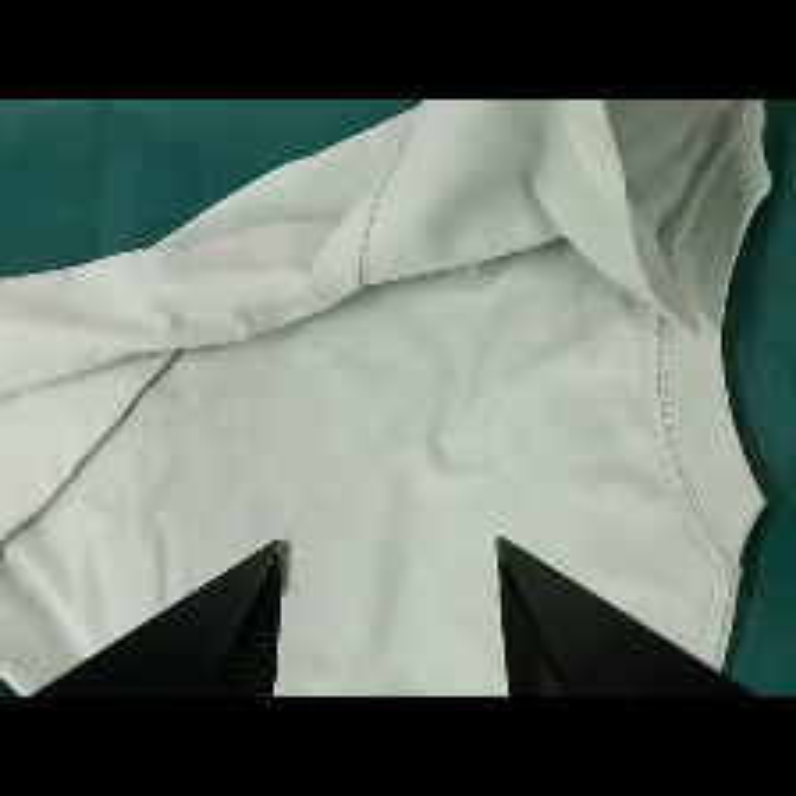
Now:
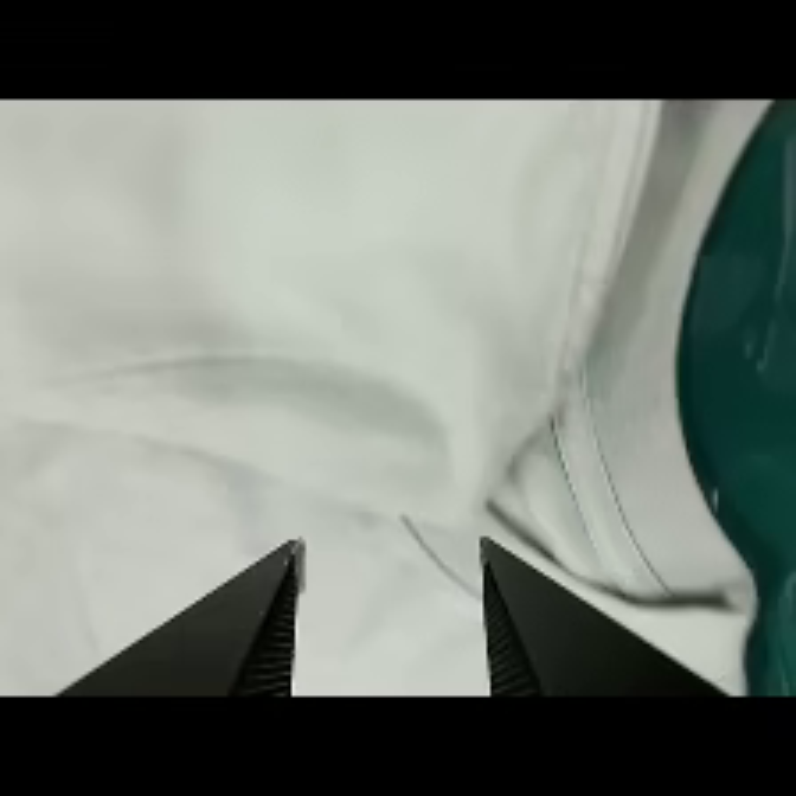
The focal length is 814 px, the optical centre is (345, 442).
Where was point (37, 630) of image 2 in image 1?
[321, 519]
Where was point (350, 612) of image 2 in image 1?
[595, 549]
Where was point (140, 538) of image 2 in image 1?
[438, 461]
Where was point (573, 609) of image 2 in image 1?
on the gripper
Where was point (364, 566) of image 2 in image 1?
[619, 514]
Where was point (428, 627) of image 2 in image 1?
[658, 572]
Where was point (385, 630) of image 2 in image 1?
[621, 569]
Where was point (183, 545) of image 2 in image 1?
[472, 472]
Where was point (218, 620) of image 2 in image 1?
on the gripper
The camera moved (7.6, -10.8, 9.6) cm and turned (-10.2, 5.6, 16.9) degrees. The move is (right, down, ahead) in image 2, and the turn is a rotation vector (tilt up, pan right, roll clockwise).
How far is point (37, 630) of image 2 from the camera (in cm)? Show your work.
In image 1: (321, 519)
Lens distortion: small
With the camera's turn undone = (321, 519) rotated by (10.2, -5.6, -16.9) degrees = (244, 391)
Shift in y = 391 - 630 = -239 px
Pixels from centre = 391 - 442 = -51 px
Depth = (focal length × move down - pixels from centre × move ahead) / shift = (814 × (-10.8) - (-51) × 9.6) / (-239) = (-8791.2 - (-489.6)) / (-239) = -8301.6 / (-239) = 34.7 cm
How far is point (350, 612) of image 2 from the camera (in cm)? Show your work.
In image 1: (595, 549)
Lens distortion: small
With the camera's turn undone = (595, 549) rotated by (10.2, -5.6, -16.9) degrees = (510, 341)
Shift in y = 341 - 612 = -271 px
Pixels from centre = 341 - 442 = -101 px
Depth = (focal length × move down - pixels from centre × move ahead) / shift = (814 × (-10.8) - (-101) × 9.6) / (-271) = (-8791.2 - (-969.6)) / (-271) = -7821.6 / (-271) = 28.9 cm
